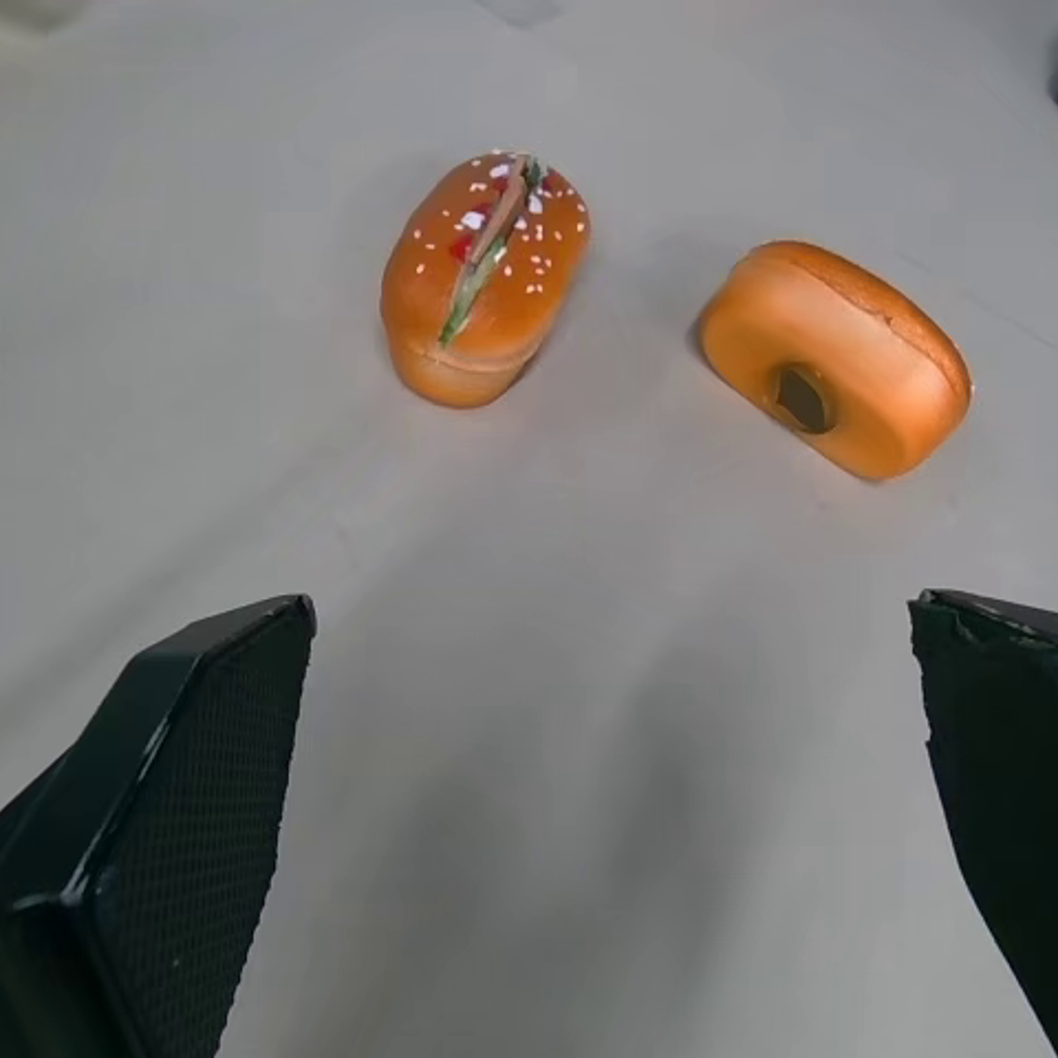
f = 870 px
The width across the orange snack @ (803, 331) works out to 4.7 cm.
